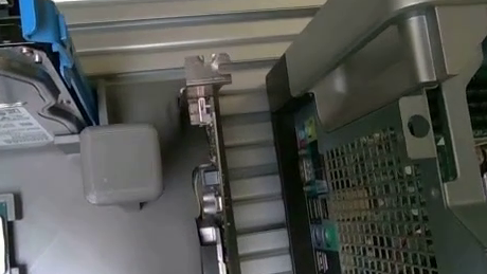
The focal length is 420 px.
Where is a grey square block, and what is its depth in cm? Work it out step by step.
Position in the image: (120, 153)
Edges: (118, 125), (124, 204)
Size in the image = √((124 - 118)² + (204 - 125)²) = 79 px
Physical size ≈ 2.9 cm
Depth = focal length × physical size / size in the image = 420 × 2.9 / 79 = 15.4 cm
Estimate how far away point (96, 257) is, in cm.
27.7
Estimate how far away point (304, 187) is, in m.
0.284
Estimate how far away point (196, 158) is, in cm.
29.5
